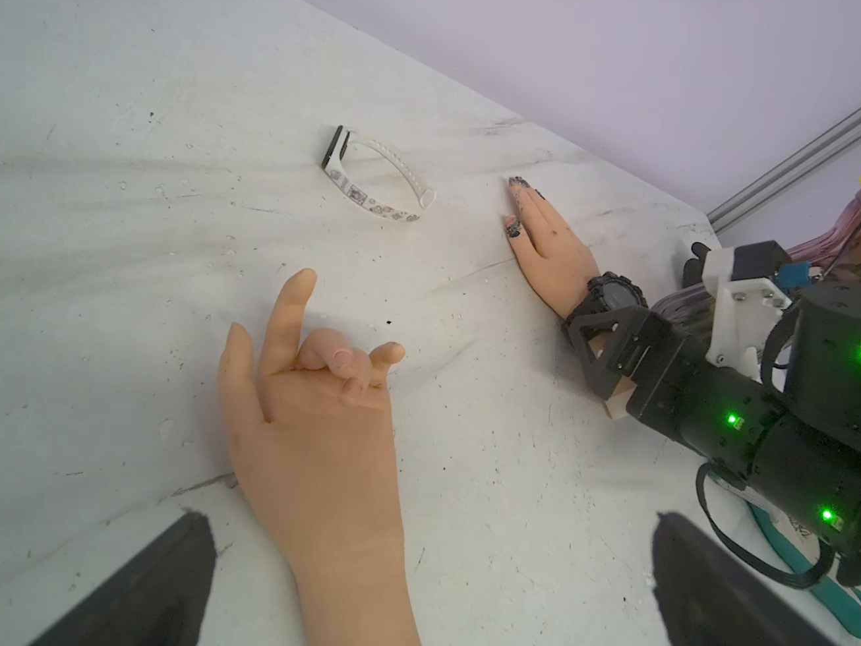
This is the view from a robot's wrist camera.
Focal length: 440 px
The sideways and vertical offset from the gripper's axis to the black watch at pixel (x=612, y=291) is 154 mm right and 91 mm down.
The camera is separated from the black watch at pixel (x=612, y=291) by 390 mm.
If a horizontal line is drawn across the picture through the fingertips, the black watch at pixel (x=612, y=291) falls above it.
